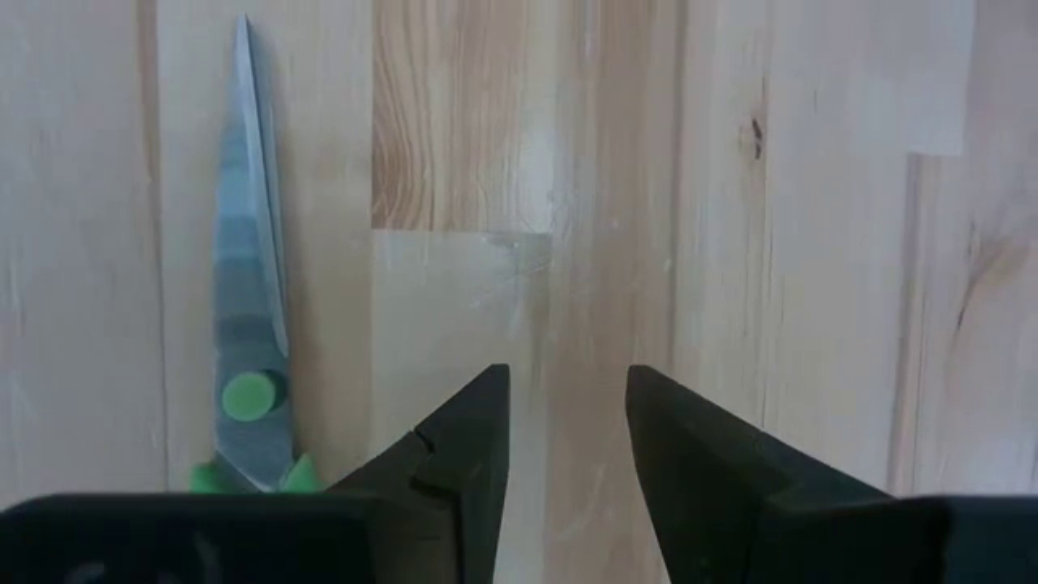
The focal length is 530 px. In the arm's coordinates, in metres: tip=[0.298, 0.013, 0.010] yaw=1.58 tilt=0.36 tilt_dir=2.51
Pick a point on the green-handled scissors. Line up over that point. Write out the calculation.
Green-handled scissors: at (253, 468)
Going straight down, the gripper lands at: (541, 362)
Gap right in the picture ≈ -0.067 m
Gap up in the picture ≈ -0.019 m
Picture right, in the arm's axes = (cos(yaw), sin(yaw)) = (cos(1.58), sin(1.58)) = (-0.009, 1.000)
Picture up, in the arm's axes = (-sin(yaw), cos(yaw)) = (-1.000, -0.009)
Move = gap right × picture right + gap up × picture up = -0.067 × (-0.009, 1.000) + (-0.019) × (-1.000, -0.009) = (0.020, -0.067) m
New position = tip + move = (0.298, 0.013) + (0.020, -0.067) = (0.318, -0.054) m
Distance to move = √(0.020² + (-0.067)²) = 0.070 m
Lined up already (within 0.02 m)? 0.070 ≥ 0.02, so no
